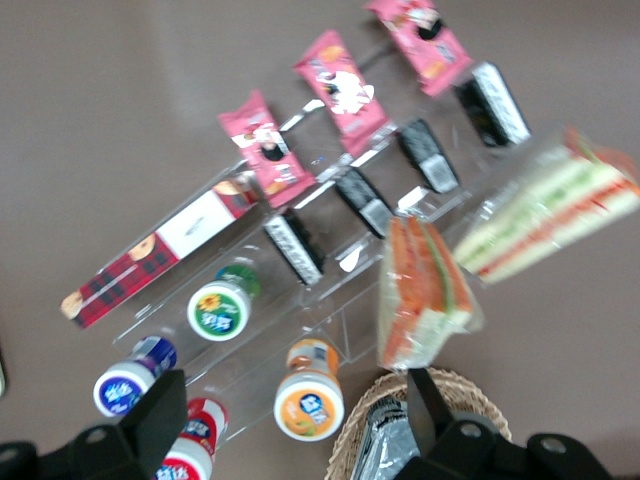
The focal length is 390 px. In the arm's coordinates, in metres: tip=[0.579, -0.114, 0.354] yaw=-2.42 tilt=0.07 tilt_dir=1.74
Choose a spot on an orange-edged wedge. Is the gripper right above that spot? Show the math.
Orange-edged wedge: at (425, 291)
Spot straight below the gripper: (327, 231)
Error right in the image ≈ 0.076 m
Error up in the image ≈ -0.007 m
Image right, in the arm's axes = (cos(yaw), sin(yaw)) = (cos(-2.42), sin(-2.42)) = (-0.751, -0.661)
Image up, in the arm's axes = (-sin(yaw), cos(yaw)) = (0.661, -0.751)
Move = error right × image right + error up × image up = 0.076 × (-0.751, -0.661) + (-0.007) × (0.661, -0.751) = (-0.062, -0.045) m
Target = tip + move = (0.579, -0.114) + (-0.062, -0.045) = (0.517, -0.159) m
Distance to move = √((-0.062)² + (-0.045)²) = 0.077 m
Lined up (within 0.02 m)? 0.077 ≥ 0.02, so no
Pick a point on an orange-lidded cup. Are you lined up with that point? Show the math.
Orange-lidded cup: at (310, 398)
Spot straight below the gripper: (327, 231)
Error right in the image ≈ -0.008 m
Error up in the image ≈ -0.098 m
Image right, in the arm's axes = (cos(yaw), sin(yaw)) = (cos(-2.42), sin(-2.42)) = (-0.751, -0.661)
Image up, in the arm's axes = (-sin(yaw), cos(yaw)) = (0.661, -0.751)
Move = error right × image right + error up × image up = -0.008 × (-0.751, -0.661) + (-0.098) × (0.661, -0.751) = (-0.059, 0.079) m
Target = tip + move = (0.579, -0.114) + (-0.059, 0.079) = (0.520, -0.035) m
Distance to move = √((-0.059)² + 0.079²) = 0.099 m
Lined up (within 0.02 m)? 0.099 ≥ 0.02, so no
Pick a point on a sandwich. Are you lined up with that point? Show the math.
Sandwich: at (545, 215)
Spot straight below the gripper: (327, 231)
Error right in the image ≈ 0.167 m
Error up in the image ≈ 0.044 m
Image right, in the arm's axes = (cos(yaw), sin(yaw)) = (cos(-2.42), sin(-2.42)) = (-0.751, -0.661)
Image up, in the arm's axes = (-sin(yaw), cos(yaw)) = (0.661, -0.751)
Move = error right × image right + error up × image up = 0.167 × (-0.751, -0.661) + 0.044 × (0.661, -0.751) = (-0.096, -0.143) m
Target = tip + move = (0.579, -0.114) + (-0.096, -0.143) = (0.483, -0.257) m
Distance to move = √((-0.096)² + (-0.143)²) = 0.172 m
Lined up (within 0.02 m)? 0.172 ≥ 0.02, so no
